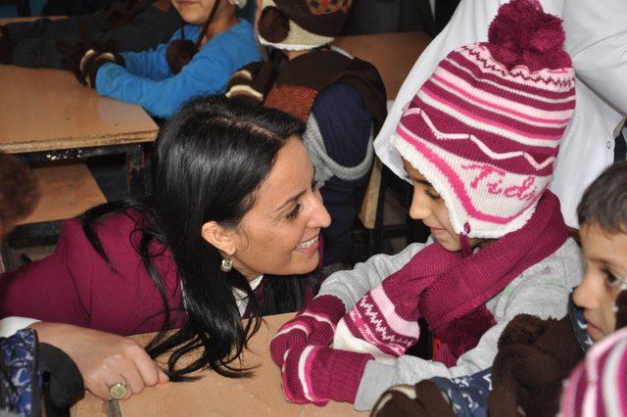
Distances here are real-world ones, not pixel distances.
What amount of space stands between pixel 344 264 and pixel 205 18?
1.18 metres

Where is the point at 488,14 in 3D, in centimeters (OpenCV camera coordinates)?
(46, -51, 208)

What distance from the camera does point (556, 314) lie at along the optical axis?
4.56 feet

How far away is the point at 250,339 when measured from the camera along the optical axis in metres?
1.60

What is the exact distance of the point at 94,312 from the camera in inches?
68.8

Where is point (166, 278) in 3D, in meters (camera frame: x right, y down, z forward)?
(-0.33, 0.15, 1.76)

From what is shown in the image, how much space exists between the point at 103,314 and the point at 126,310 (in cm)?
5

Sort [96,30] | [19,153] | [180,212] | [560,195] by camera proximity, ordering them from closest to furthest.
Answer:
[180,212], [560,195], [19,153], [96,30]

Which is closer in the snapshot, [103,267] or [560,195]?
[103,267]

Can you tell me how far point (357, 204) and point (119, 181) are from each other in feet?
4.17

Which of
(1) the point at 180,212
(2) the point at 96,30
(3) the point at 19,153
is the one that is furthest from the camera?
(2) the point at 96,30

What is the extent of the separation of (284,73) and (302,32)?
153mm

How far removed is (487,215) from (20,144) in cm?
161

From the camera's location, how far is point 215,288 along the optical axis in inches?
67.9

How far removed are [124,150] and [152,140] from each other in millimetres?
101

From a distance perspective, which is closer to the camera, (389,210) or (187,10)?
(187,10)

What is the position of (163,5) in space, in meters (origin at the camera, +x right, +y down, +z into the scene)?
(-0.74, -0.99, 3.91)

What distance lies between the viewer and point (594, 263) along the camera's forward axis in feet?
3.67

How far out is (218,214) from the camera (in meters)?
1.72

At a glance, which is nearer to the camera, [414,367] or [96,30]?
[414,367]

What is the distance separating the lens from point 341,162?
100 inches

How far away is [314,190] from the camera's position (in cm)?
188

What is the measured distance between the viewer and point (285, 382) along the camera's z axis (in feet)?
4.66
